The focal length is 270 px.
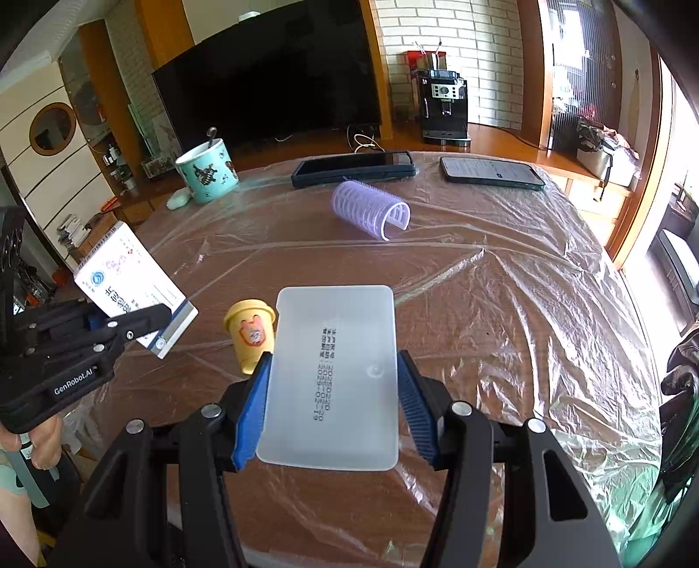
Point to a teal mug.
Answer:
[207,172]

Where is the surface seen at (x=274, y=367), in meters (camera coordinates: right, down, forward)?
(-0.025, 0.030, 0.105)

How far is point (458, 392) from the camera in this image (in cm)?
14.0

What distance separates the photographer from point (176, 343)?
8.03 inches

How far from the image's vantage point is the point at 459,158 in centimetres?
31.0

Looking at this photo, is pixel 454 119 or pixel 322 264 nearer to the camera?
pixel 322 264

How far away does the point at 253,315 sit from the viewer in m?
0.168

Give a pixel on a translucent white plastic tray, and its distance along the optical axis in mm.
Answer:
(334, 376), 101 mm

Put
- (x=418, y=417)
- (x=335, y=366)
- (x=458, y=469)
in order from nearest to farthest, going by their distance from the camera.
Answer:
1. (x=458, y=469)
2. (x=418, y=417)
3. (x=335, y=366)

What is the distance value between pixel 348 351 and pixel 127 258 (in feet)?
0.477

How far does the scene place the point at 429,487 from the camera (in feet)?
0.357

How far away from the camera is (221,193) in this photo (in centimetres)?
37.1

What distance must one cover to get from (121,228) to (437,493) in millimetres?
234

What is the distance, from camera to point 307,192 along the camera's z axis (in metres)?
0.313

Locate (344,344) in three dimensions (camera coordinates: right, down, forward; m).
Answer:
(0.003, 0.020, 0.107)

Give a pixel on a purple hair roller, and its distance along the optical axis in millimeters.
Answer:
(371,210), 221 millimeters

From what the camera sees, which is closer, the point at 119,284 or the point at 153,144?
the point at 119,284

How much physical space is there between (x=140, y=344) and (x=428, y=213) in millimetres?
317

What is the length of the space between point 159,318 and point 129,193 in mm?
2578

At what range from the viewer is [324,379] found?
3.94 inches

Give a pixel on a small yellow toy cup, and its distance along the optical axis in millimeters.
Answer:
[251, 334], 162 millimeters
